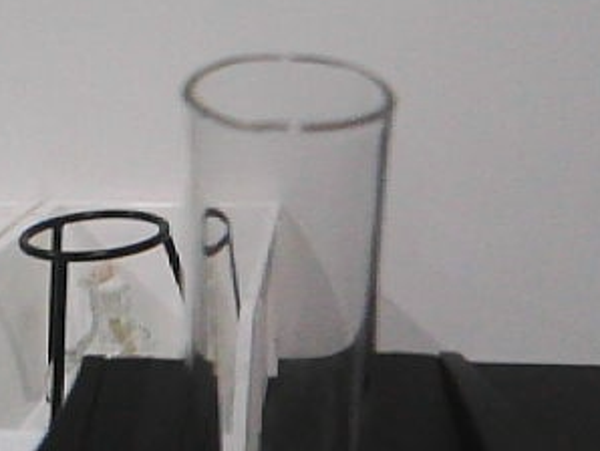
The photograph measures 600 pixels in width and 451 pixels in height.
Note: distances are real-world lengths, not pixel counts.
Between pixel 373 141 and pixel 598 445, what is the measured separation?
0.487 meters

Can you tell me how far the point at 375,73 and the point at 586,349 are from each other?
0.223 m

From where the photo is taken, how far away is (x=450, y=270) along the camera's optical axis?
0.651 m

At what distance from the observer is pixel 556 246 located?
63.8cm

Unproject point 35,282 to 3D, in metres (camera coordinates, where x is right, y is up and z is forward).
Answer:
(-0.164, -0.036, 0.618)

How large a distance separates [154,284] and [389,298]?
176 millimetres

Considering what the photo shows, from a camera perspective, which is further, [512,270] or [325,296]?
[512,270]

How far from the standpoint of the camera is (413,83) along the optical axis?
61.8 cm

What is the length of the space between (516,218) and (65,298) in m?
0.286

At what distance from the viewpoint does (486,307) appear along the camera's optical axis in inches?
25.80

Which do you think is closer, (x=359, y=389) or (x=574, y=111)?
(x=359, y=389)

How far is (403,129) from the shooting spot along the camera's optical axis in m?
0.628

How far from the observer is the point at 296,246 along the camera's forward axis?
0.106 metres

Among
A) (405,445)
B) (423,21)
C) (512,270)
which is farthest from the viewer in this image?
(512,270)

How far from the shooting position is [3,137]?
0.658m

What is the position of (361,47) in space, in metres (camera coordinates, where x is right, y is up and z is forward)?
(0.038, 0.111, 0.615)

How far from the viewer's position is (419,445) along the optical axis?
0.327 feet

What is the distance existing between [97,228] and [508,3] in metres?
0.279

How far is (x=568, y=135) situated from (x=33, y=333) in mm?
349

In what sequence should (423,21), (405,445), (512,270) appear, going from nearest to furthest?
(405,445) < (423,21) < (512,270)

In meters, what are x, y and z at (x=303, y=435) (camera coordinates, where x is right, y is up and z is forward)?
(0.000, -0.021, 0.103)

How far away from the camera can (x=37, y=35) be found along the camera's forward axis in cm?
63.4

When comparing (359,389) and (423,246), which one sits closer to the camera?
(359,389)
